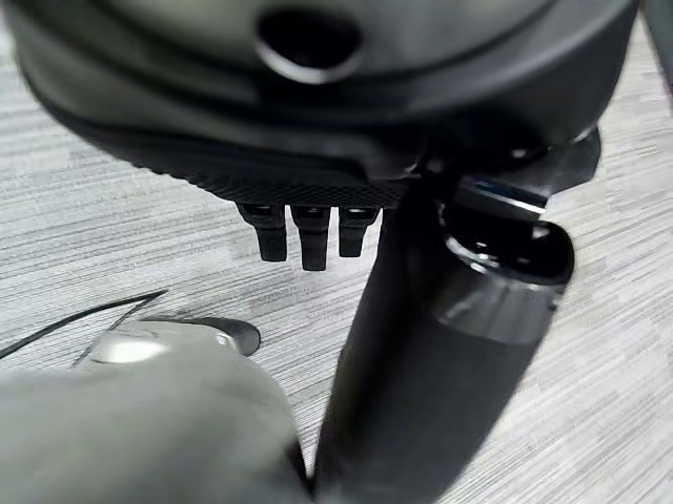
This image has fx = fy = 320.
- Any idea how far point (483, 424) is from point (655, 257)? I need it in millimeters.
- 1133 mm.
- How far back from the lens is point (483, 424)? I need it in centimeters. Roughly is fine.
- 7 cm.
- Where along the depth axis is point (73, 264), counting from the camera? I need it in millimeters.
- 487 mm.
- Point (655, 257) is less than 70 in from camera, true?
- Yes.
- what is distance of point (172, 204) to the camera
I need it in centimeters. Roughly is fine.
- 53 cm.
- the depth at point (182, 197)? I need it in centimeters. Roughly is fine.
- 53 cm.
